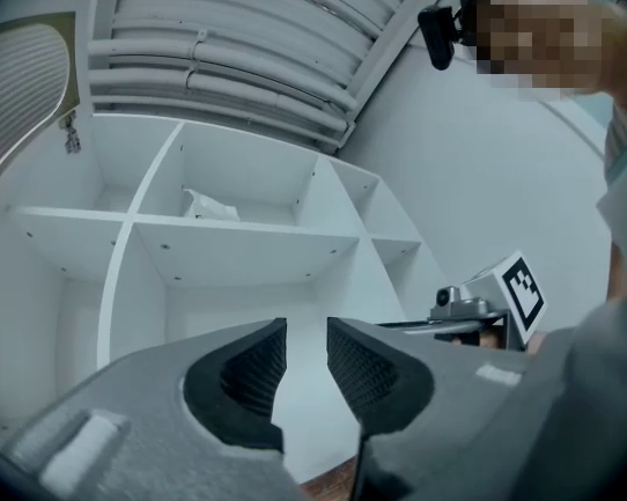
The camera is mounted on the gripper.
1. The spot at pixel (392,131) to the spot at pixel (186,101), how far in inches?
48.7
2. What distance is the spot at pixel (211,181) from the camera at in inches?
18.3
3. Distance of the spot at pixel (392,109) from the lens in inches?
35.1
